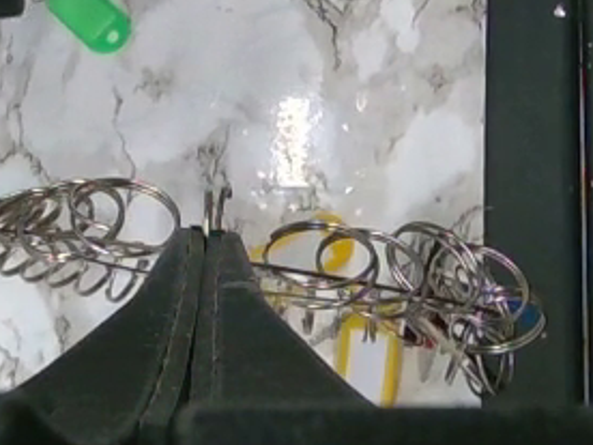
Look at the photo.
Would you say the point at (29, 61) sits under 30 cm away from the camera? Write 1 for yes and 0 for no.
0
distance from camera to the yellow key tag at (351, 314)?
33.4 cm
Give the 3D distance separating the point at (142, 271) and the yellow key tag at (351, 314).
8.8 cm
